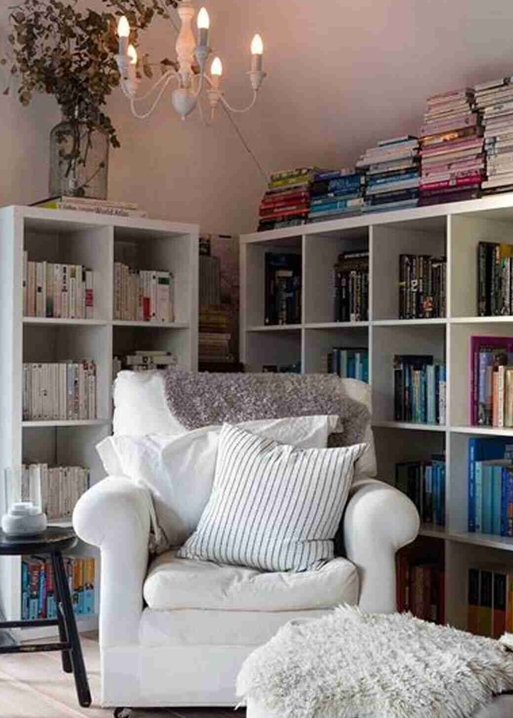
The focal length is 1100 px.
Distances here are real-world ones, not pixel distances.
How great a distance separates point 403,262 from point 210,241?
1.04m

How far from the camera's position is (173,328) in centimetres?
450

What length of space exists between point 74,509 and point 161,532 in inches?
11.0

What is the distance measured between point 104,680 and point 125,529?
0.44 m

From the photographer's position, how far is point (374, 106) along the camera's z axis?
458 centimetres

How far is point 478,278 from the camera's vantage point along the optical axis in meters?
3.83

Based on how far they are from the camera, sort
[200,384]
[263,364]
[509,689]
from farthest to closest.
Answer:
[263,364] > [200,384] > [509,689]

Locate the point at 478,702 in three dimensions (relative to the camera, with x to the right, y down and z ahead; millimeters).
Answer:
(497, 767, 2445)

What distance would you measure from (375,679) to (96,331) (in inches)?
85.1

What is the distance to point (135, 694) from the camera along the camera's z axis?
308 cm

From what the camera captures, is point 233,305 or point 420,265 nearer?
point 420,265

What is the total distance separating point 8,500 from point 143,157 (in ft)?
6.16

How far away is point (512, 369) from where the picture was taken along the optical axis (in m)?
3.73

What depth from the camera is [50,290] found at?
413 centimetres

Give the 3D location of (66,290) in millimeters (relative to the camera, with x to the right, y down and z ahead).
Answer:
(-717, -256, 4174)

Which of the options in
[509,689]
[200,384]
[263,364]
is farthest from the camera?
[263,364]

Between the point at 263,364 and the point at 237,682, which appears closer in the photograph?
the point at 237,682

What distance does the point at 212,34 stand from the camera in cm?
477

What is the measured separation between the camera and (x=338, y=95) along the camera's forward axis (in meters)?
4.65

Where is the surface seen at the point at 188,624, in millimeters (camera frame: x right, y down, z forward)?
(-188, 733, 3038)

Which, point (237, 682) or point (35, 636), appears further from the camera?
point (35, 636)

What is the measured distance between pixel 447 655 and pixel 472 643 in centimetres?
13

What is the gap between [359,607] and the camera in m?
3.07
